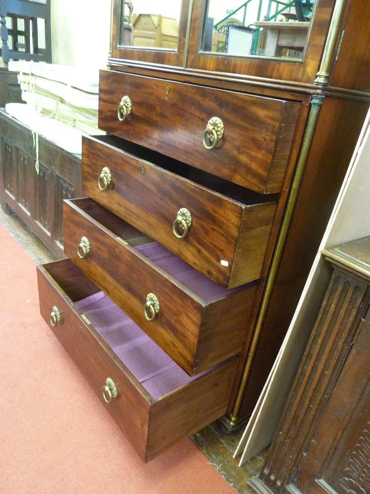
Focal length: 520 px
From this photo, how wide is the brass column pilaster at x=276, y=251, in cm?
About 2.1 centimetres
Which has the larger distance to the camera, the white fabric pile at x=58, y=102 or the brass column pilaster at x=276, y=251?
The white fabric pile
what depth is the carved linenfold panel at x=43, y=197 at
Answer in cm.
About 255.7 centimetres
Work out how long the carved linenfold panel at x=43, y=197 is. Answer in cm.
About 33.5 centimetres
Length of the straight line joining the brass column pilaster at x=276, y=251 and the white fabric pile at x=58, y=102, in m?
About 1.458 metres
